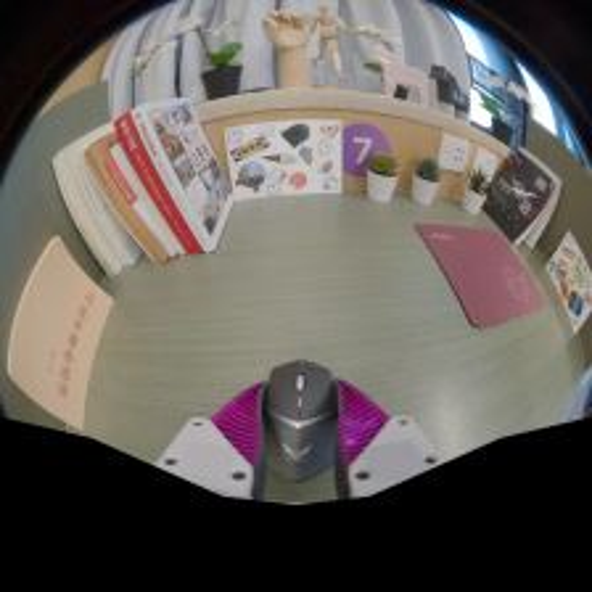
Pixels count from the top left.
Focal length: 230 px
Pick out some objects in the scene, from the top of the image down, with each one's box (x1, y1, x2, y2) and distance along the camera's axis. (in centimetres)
red and white book: [114, 98, 233, 254], 20.2 cm
sticker sheet: [225, 119, 344, 201], 37.0 cm
red and white book: [106, 143, 185, 259], 19.1 cm
small potted succulent: [367, 153, 396, 204], 35.1 cm
small potted succulent: [412, 159, 441, 206], 36.0 cm
small potted succulent: [462, 169, 489, 214], 36.2 cm

